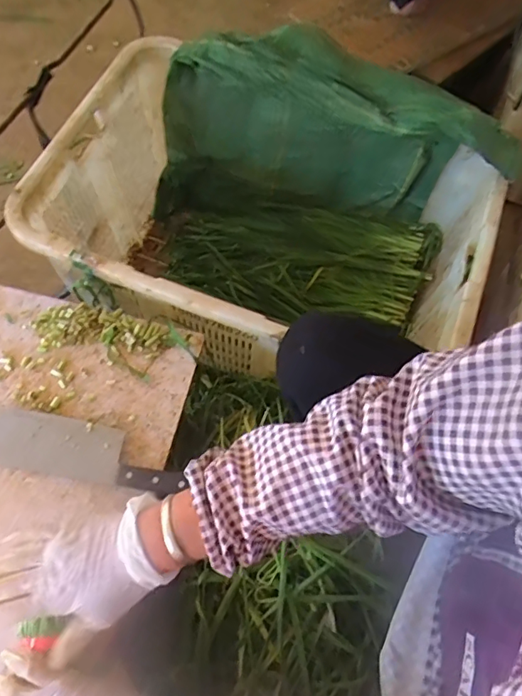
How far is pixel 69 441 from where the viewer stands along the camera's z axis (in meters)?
0.599

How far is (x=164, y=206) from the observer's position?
3.681 ft

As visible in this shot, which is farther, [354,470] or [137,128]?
[137,128]

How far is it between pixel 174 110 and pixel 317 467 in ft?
2.391

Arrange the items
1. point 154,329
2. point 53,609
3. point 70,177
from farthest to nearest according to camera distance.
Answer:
point 70,177 → point 154,329 → point 53,609

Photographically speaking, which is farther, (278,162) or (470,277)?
(278,162)

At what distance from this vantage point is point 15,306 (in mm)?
674

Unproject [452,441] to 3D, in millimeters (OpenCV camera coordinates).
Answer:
(121, 60, 319)

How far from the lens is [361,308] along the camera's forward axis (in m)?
0.942

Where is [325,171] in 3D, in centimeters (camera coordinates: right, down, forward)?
(11.7, -32.3, 91.4)

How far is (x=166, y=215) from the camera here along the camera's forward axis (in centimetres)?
113.6

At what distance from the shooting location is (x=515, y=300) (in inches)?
32.07

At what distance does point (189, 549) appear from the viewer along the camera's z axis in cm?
41.2

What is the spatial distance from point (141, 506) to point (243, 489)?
0.391 ft

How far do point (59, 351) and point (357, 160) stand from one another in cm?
58.7

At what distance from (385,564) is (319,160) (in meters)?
0.669

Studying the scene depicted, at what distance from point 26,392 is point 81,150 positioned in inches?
16.00

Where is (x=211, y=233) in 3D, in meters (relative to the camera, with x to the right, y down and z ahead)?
(-0.103, -0.236, 1.015)

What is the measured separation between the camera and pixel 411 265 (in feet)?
3.086

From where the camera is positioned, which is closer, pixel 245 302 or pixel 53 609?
pixel 53 609

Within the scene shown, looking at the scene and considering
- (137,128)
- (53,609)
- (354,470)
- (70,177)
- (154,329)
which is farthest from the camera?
(137,128)

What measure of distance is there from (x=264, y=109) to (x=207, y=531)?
67.3 centimetres

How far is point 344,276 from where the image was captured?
949 millimetres
